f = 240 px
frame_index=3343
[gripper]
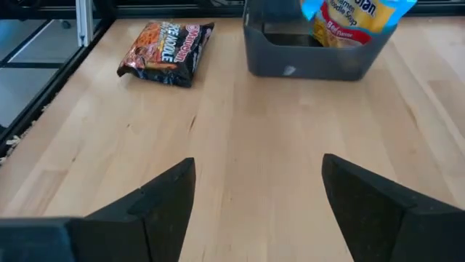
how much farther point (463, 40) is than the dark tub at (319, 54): 8.1 centimeters
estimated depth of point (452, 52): 38.2 centimeters
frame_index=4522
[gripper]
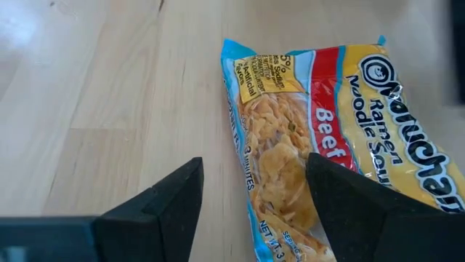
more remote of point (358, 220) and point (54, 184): point (54, 184)
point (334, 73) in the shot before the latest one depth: 34.0 centimeters
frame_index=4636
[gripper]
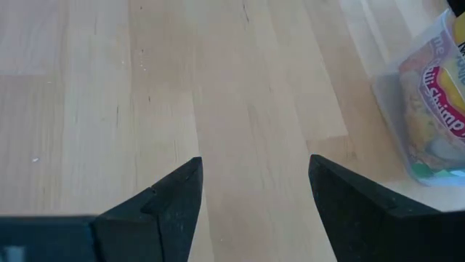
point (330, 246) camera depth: 17.6 centimeters
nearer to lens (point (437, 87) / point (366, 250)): point (366, 250)
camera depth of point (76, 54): 18.7 centimeters
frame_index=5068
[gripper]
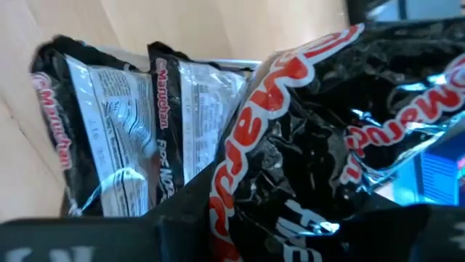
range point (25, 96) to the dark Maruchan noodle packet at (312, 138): 22.1 centimeters
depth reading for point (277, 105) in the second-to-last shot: 21.1 centimeters
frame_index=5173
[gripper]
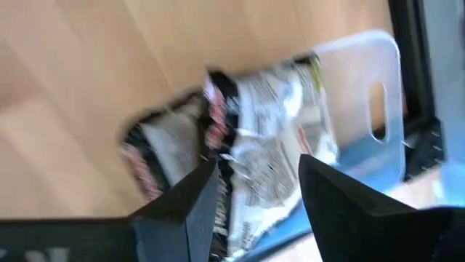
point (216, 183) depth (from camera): 9.5 centimeters
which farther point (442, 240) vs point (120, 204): point (120, 204)
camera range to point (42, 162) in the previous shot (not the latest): 19.4 centimeters
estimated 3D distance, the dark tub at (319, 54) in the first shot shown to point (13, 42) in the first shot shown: 269.0 centimeters
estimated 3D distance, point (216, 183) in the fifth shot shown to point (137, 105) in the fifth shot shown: 14.3 centimeters
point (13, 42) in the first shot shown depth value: 200.8 centimeters
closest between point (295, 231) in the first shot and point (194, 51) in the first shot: point (295, 231) in the first shot
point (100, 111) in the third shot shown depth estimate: 17.4 centimeters
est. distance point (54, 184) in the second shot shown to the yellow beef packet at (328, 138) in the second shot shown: 14.1 centimeters
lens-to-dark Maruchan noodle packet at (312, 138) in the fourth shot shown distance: 6.1 centimeters
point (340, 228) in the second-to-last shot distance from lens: 6.1 centimeters
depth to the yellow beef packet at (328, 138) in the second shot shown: 11.4 centimeters
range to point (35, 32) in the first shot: 209.6 centimeters
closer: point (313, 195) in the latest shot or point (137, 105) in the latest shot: point (313, 195) in the latest shot
